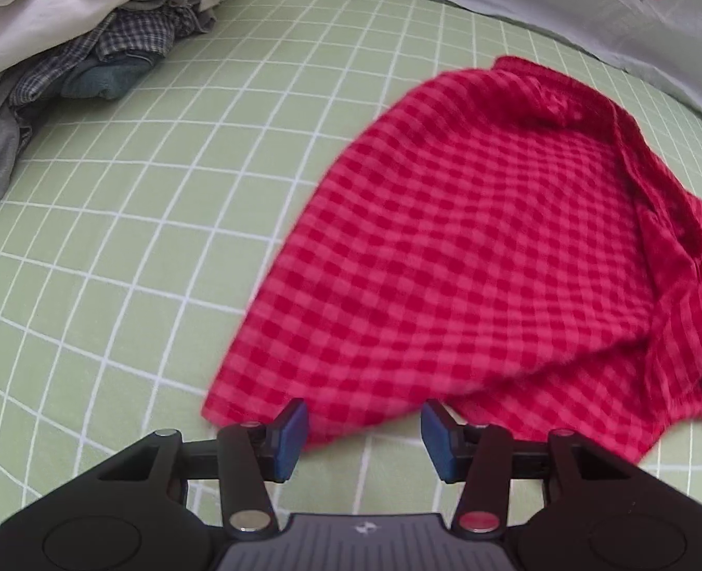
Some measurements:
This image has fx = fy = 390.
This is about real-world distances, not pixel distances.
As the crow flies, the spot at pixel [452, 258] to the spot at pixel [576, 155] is 165mm.
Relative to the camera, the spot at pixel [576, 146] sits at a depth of 274mm.
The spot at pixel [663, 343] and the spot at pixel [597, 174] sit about 151mm from each other.
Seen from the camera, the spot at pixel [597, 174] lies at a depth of 262mm.
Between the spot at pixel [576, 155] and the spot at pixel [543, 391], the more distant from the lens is the spot at pixel [576, 155].
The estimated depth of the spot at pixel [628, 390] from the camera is 186mm.
